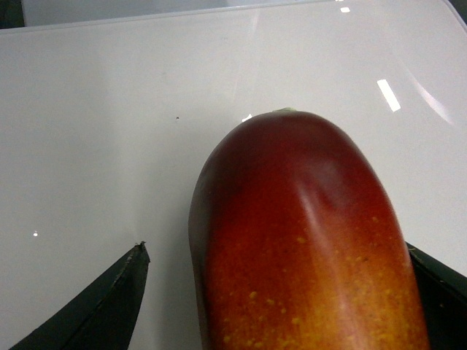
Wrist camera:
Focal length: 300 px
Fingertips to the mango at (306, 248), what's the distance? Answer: 0.038 m
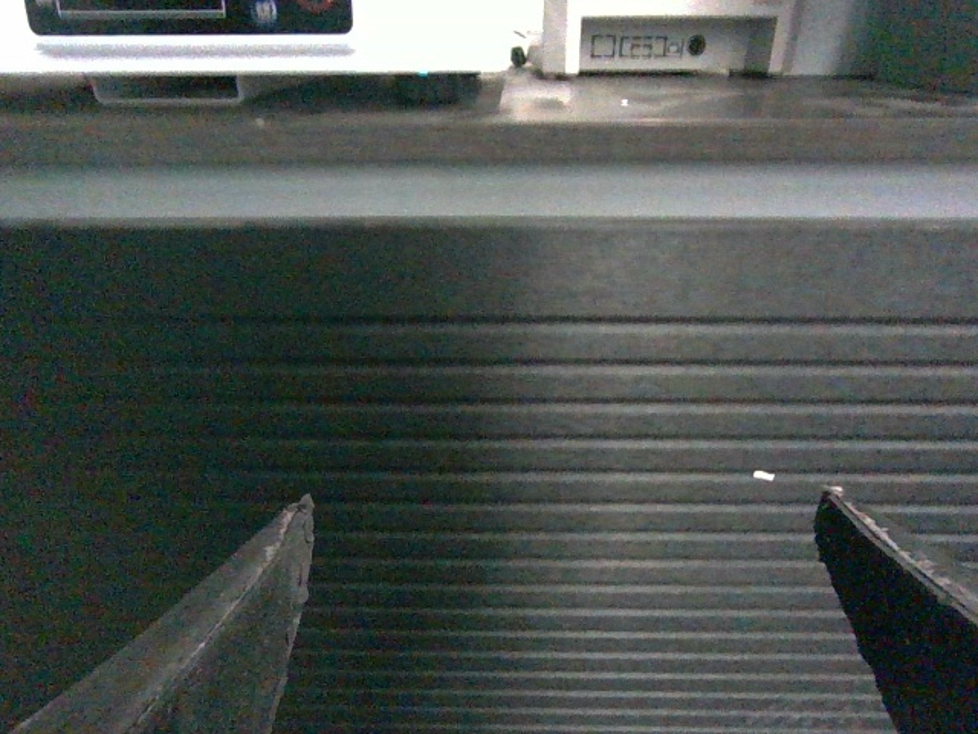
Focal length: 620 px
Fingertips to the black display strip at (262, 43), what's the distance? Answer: 0.257 m
